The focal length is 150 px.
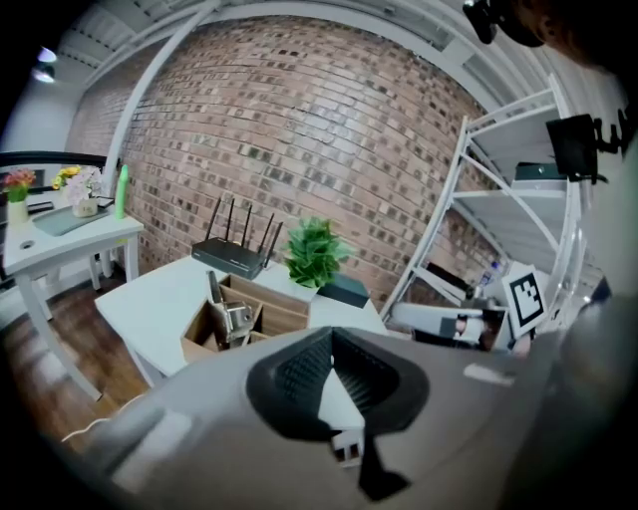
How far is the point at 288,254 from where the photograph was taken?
0.707 m

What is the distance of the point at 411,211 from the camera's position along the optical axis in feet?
2.181

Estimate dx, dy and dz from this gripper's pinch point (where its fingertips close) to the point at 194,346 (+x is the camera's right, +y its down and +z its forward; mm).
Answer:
(-194, 81, 48)

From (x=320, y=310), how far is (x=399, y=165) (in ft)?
2.385

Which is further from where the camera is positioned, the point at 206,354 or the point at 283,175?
the point at 283,175

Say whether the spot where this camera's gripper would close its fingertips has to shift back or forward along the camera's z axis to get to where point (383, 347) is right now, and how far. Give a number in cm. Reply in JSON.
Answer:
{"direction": "back", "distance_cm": 4.4}

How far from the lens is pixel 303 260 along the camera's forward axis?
402 millimetres

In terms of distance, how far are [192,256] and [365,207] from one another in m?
0.725

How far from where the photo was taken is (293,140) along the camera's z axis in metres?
0.575

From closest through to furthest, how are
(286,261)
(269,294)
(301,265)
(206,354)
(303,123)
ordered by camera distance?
1. (206,354)
2. (269,294)
3. (301,265)
4. (286,261)
5. (303,123)

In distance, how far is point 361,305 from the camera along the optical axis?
0.613 meters

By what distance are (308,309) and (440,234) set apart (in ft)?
2.648

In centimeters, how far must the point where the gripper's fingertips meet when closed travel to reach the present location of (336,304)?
49.5

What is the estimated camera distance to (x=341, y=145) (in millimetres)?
587

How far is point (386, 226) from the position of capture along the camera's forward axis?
2.240 feet

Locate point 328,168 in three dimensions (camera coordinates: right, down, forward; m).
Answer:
(0.025, -0.379, 0.614)

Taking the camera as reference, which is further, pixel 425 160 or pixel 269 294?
pixel 425 160

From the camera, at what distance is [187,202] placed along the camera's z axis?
0.619 metres

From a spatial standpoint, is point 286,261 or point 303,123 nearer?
point 286,261

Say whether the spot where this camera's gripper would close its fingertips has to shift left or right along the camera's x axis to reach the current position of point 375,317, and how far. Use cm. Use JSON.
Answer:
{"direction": "right", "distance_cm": 21.6}

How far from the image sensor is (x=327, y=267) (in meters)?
0.427

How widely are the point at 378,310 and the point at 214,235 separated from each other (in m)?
0.974

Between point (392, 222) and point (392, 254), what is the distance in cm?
16.0

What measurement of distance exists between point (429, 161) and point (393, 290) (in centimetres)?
71.0

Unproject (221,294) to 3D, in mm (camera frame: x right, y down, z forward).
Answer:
(-194, 78, 253)

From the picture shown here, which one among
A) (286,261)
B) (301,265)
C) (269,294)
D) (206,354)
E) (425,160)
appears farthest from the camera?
(425,160)

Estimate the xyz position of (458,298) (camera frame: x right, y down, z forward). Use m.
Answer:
(0.448, 0.147, 0.388)
